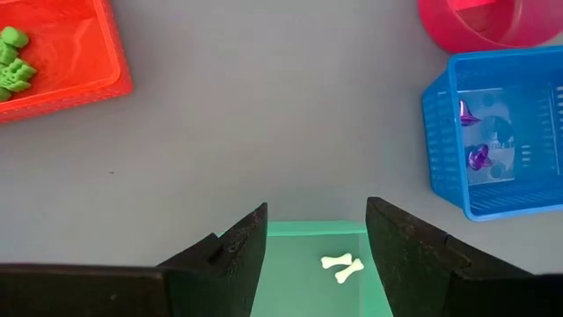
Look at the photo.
the white bone @ (339, 261) further than 10 centimetres from cam yes
the teal basket @ (299, 263) further than 10 centimetres from cam yes
the surface at (416, 111) further than 30 centimetres from cam no
the surface at (405, 80) further than 46 centimetres from cam no
the surface at (233, 175) further than 32 centimetres from cam no
the surface at (495, 58) further than 8 centimetres from cam yes
Where along the depth axis is the surface at (144, 244), counting from the camera in cm? around 22.3 centimetres
